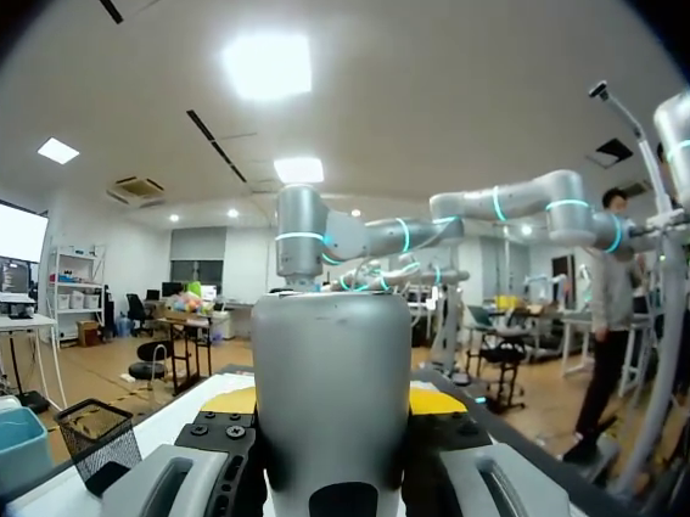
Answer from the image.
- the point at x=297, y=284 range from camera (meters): 0.49
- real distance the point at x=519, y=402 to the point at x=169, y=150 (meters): 4.55
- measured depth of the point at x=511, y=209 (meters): 0.58
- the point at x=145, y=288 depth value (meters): 4.35
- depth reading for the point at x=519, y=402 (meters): 1.70
